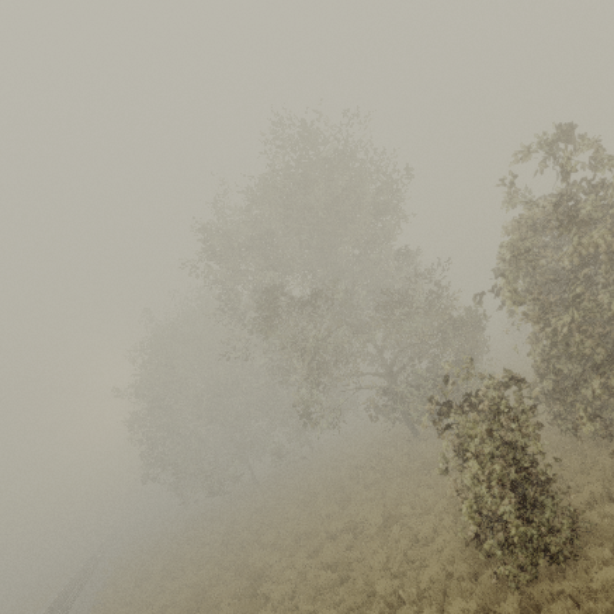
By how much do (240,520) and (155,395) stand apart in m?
15.9

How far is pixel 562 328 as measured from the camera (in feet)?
32.6

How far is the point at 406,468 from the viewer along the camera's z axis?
1843 centimetres

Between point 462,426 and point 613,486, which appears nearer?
point 462,426

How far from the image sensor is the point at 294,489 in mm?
27544

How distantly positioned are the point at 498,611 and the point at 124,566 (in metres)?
33.6

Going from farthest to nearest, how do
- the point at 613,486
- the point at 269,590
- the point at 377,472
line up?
the point at 377,472 → the point at 269,590 → the point at 613,486

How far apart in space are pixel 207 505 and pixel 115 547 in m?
13.3

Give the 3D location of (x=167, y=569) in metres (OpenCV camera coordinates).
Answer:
(-7.04, 13.54, 23.13)

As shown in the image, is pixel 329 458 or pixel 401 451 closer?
pixel 401 451

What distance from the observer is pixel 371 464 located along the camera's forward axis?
74.0 feet

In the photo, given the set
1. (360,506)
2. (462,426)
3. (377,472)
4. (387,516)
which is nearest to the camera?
(462,426)

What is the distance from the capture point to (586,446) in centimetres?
1143

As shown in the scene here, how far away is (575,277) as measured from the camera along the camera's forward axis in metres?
9.71

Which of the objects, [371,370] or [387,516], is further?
[371,370]

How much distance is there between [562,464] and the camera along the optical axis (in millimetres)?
11136

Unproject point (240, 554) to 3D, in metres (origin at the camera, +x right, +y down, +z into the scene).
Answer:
(-2.89, 11.10, 19.86)

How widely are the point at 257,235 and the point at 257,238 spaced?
169cm

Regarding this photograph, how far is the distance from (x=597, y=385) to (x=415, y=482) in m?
9.22

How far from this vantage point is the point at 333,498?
20.4m
